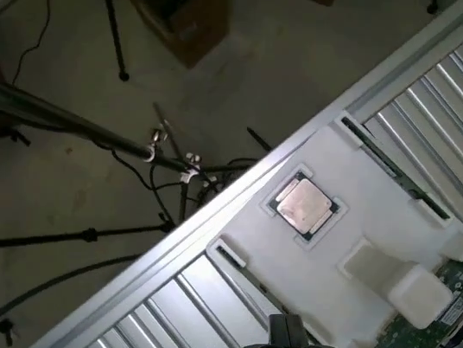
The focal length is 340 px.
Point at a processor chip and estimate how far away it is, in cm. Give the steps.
Location: (301, 203)
Endpoints: (284, 188), (323, 224)
Span in the image = √((323 − 284)² + (224 − 188)²) = 53 px
Real span ≈ 5.0 cm
Depth = focal length × real span ÷ span in the image = 340 × 5.0 ÷ 53 = 32.1 cm
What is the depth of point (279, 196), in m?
0.32
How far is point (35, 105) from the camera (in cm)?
25.3
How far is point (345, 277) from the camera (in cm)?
33.1
